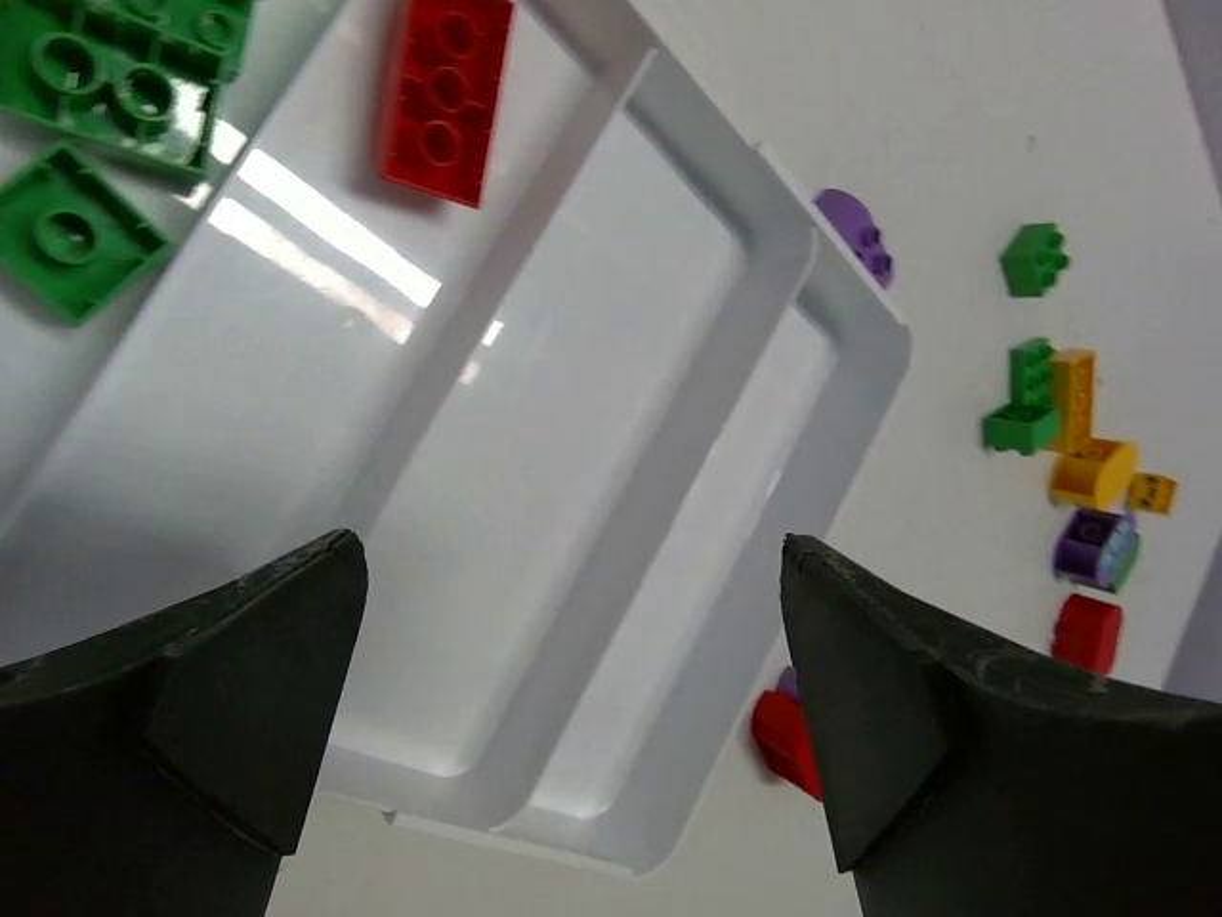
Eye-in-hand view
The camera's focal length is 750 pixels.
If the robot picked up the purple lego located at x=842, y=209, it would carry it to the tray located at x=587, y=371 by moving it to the left in the frame.
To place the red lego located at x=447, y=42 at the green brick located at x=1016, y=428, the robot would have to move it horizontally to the right in the image.
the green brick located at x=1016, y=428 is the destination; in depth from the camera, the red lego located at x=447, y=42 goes farther
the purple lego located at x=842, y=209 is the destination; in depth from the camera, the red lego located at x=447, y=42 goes farther
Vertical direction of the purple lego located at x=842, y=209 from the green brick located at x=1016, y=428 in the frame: up
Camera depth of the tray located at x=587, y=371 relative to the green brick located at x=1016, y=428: closer.
